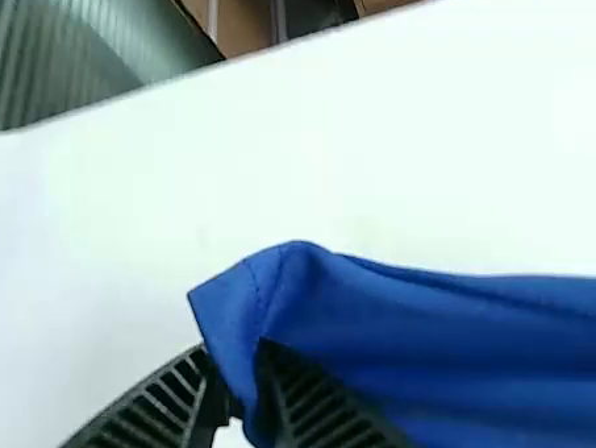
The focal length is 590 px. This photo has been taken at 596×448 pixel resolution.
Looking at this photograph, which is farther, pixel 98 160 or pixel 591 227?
pixel 98 160

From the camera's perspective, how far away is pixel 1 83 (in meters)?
0.782

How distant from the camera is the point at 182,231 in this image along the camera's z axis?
18.14 inches

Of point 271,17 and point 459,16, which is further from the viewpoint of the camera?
point 271,17

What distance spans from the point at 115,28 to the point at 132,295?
0.776 m

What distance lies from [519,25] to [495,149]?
0.345 feet

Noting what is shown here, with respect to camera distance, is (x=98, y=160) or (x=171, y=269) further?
(x=98, y=160)

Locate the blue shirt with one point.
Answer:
(491, 339)

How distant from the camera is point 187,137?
0.502 m

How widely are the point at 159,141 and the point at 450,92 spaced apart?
24.0cm

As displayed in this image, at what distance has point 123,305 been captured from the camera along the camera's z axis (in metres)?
0.448

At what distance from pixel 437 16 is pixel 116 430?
44.8 cm

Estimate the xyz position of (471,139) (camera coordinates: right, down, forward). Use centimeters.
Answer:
(12.0, -5.8, 41.9)

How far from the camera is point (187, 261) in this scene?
1.465 feet

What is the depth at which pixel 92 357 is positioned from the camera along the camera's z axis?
0.436 meters

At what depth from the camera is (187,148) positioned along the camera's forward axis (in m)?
0.497

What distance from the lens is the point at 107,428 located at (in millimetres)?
96

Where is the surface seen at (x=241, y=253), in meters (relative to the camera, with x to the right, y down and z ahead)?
(-0.042, 0.022, 0.435)
